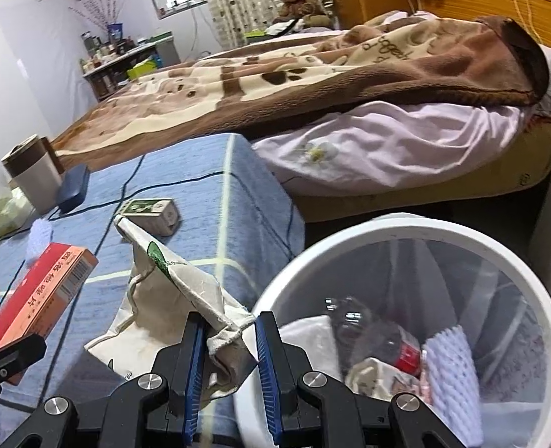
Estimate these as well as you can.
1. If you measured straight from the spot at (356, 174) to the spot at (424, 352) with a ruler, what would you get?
37.3 centimetres
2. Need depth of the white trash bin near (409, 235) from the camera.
25.2 centimetres
